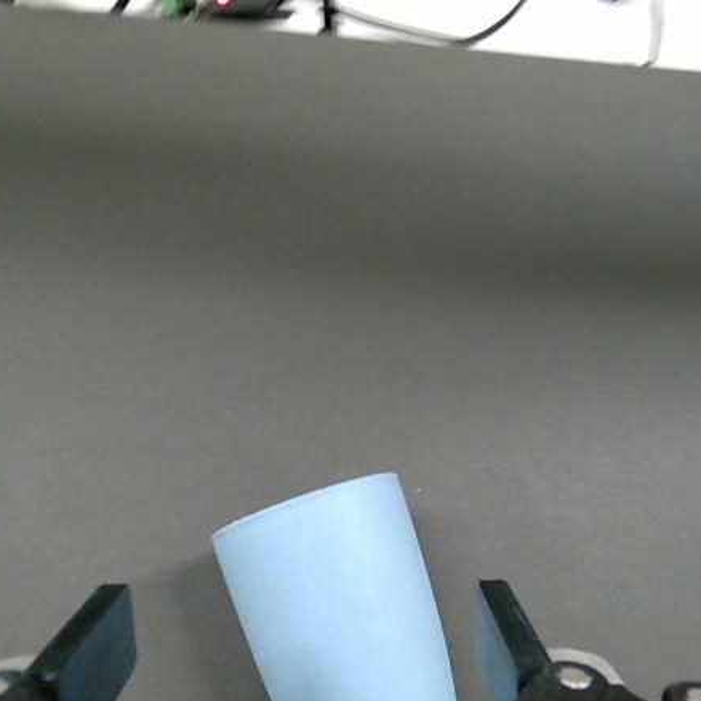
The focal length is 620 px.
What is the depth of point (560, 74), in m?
0.441
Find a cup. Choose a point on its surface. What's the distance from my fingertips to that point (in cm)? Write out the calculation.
Where the fingertips would meet: pixel (306, 625), depth ≈ 16.4 cm
Cup: pixel (341, 624), depth ≈ 20.5 cm
Forward = object depth − fingertip depth = 20.5 − 16.4 = 4.1 cm
Right of the fingertips ≈ 0.9 cm
Down from the fingertips ≈ 1.5 cm
Total distance = √(forward² + right² + down²) = √(4.1² + 0.9² + 1.5²) = 4.5 cm
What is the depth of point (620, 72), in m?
0.451
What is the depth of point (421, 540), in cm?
29.4
